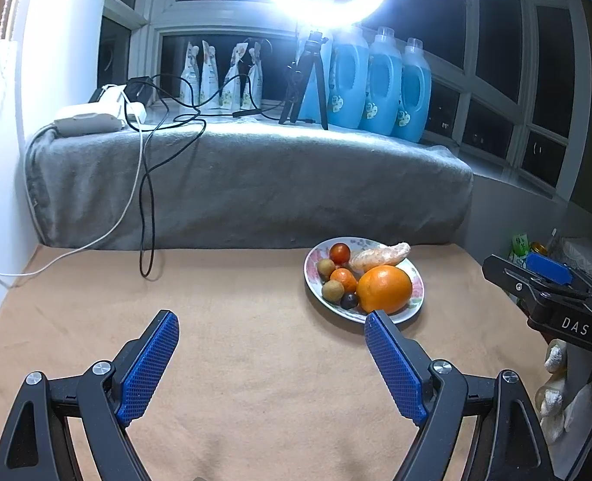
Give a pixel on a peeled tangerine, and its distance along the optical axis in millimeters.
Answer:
(381, 254), 352 millimeters

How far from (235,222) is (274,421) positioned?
28.4cm

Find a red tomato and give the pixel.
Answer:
(340, 252)

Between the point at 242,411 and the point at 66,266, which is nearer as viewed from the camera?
the point at 242,411

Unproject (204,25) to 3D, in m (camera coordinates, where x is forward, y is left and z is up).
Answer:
(0.724, 0.328, 0.825)

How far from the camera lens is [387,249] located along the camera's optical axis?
0.355m

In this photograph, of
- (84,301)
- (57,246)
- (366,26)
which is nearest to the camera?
(84,301)

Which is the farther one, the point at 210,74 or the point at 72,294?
the point at 210,74

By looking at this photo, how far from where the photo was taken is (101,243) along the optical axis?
0.355 metres

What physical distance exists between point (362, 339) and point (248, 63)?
2.630 ft

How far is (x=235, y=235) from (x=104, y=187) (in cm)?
22.0

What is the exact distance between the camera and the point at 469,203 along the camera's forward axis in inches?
18.17

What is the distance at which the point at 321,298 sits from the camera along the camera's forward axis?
31.8cm

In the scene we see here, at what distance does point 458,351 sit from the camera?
28.5 centimetres

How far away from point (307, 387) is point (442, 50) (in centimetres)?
155.4

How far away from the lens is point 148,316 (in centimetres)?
27.5

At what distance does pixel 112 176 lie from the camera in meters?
0.306

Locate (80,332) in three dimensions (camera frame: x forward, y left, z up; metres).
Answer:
(0.224, 0.252, -0.111)

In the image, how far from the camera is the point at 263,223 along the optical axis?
16.08 inches
